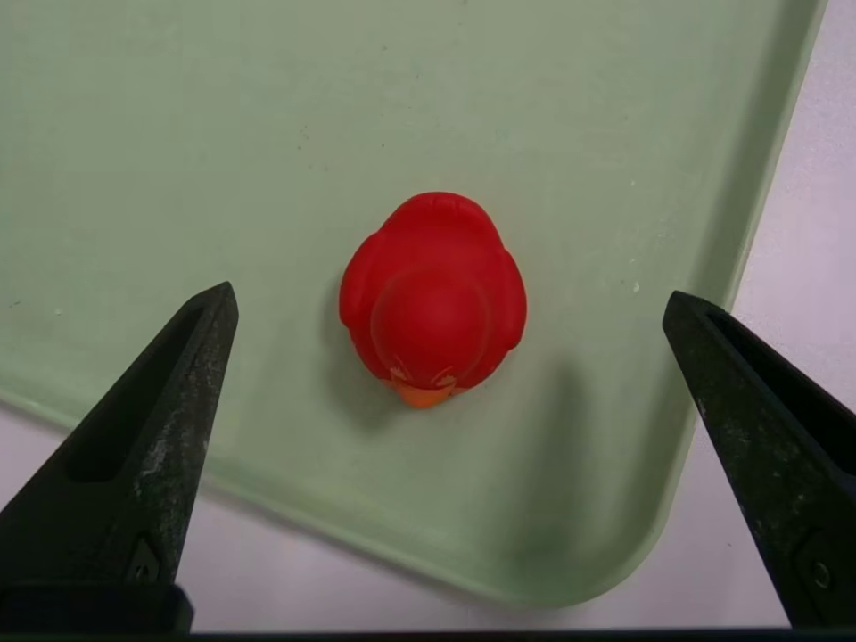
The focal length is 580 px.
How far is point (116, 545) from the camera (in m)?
0.068
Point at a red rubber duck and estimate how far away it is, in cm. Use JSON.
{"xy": [432, 299], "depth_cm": 12.0}
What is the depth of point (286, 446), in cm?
15.7
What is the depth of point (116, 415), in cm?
8.4
